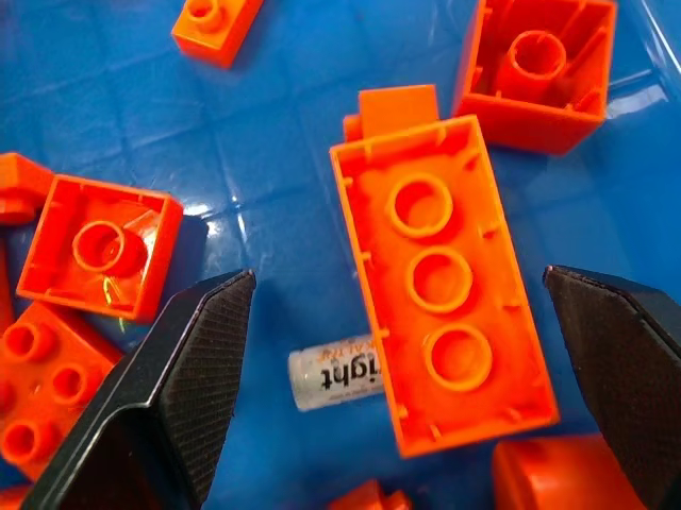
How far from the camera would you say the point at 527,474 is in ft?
0.265

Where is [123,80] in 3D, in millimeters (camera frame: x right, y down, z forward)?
(-68, -56, 134)

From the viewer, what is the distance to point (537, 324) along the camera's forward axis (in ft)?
0.357

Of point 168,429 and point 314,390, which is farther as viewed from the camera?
point 314,390

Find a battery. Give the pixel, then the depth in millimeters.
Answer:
(332, 374), 105 millimeters

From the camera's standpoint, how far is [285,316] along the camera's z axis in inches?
4.52

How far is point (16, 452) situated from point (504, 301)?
0.117 meters

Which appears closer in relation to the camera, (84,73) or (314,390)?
(314,390)

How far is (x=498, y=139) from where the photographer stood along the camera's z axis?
11.5 centimetres

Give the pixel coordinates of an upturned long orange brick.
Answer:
(447,290)

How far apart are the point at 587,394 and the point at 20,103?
0.584ft

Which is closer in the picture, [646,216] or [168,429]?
[168,429]

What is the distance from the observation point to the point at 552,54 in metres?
0.104

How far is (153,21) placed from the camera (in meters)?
0.136

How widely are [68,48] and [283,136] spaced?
81 millimetres

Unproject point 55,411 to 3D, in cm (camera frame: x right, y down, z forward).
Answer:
(-6.8, 3.8, 10.1)

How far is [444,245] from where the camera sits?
96 mm

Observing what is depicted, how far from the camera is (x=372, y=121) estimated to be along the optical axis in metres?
0.108

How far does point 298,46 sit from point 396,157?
0.193 feet
